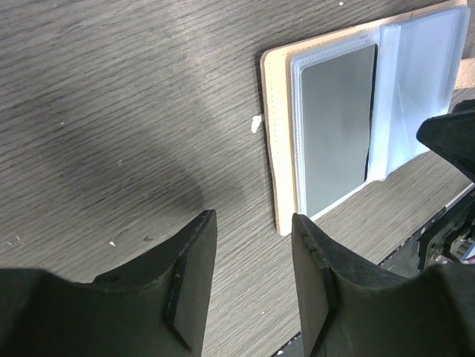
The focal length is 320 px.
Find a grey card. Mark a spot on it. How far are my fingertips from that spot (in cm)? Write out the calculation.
Where the fingertips would meet: at (251, 218), depth ≈ 14.9 cm
Grey card: at (338, 79), depth ≈ 15.7 cm
Ahead = object depth − fingertip depth = 15.7 − 14.9 = 0.8 cm
Right of the fingertips ≈ 4.2 cm
Down from the fingertips ≈ -6.7 cm
Distance = √(ahead² + right² + down²) = √(0.8² + 4.2² + (-6.7)²) = 7.9 cm
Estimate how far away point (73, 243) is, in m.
0.125
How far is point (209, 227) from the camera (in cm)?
12.9
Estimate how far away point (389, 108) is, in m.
0.190
